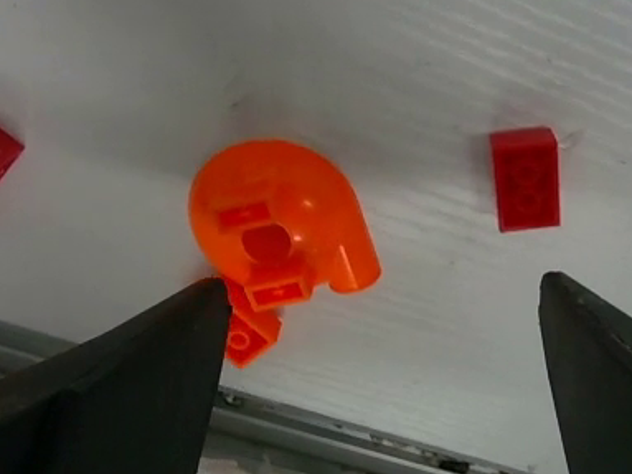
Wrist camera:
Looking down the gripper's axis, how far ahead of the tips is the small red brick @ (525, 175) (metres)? About 0.028 metres along the axis.
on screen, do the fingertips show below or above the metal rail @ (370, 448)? In the camera image, the fingertips are above the metal rail @ (370, 448).
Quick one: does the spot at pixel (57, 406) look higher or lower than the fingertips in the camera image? In the camera image, the spot at pixel (57, 406) appears lower than the fingertips.
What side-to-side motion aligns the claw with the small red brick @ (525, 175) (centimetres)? 3.5 centimetres to the right, more or less.
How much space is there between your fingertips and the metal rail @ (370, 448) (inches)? About 4.2 inches from the metal rail @ (370, 448).
